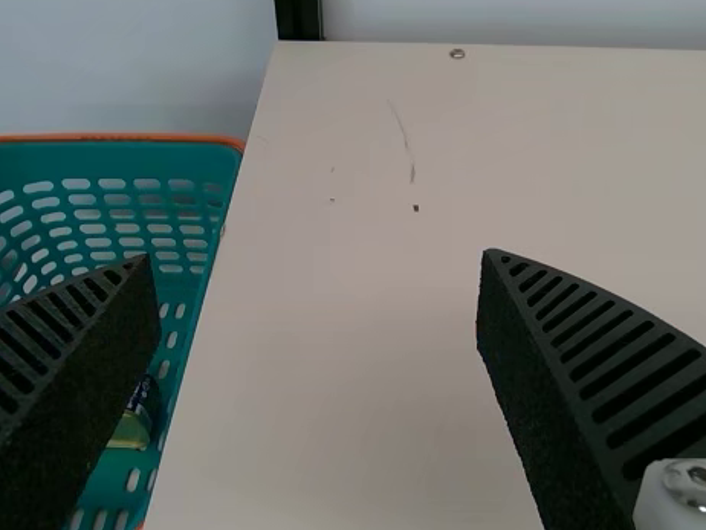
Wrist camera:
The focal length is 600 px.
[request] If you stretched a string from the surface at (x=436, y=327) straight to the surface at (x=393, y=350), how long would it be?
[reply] My estimate is 1.2 in.
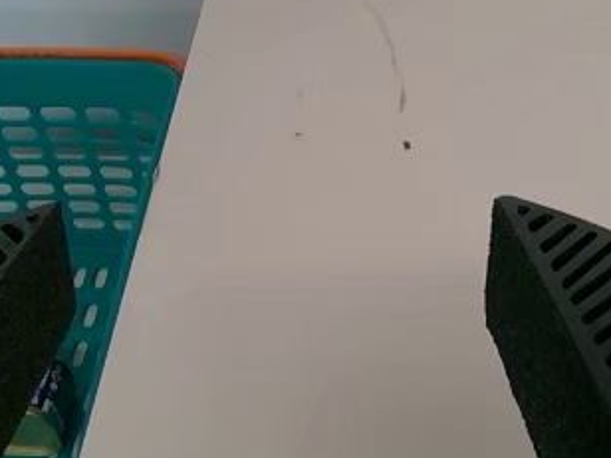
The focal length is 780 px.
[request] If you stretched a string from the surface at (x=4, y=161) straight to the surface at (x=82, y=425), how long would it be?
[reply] My estimate is 8.1 in.
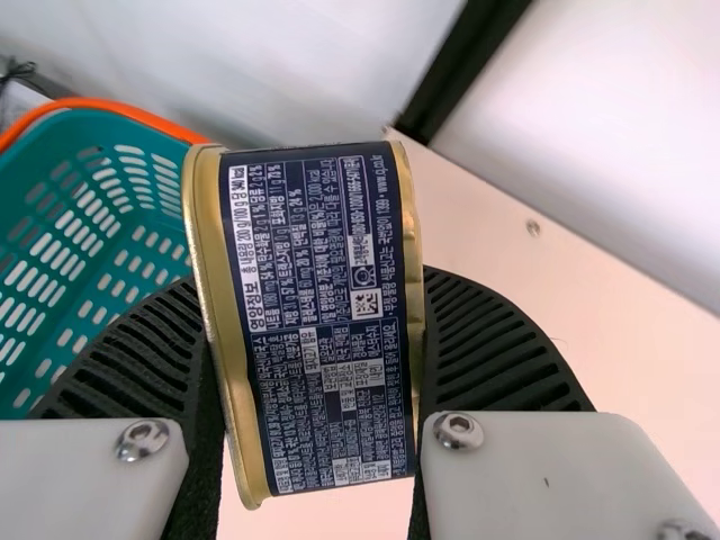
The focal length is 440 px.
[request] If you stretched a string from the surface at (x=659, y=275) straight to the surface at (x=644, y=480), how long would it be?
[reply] My estimate is 21.8 in.
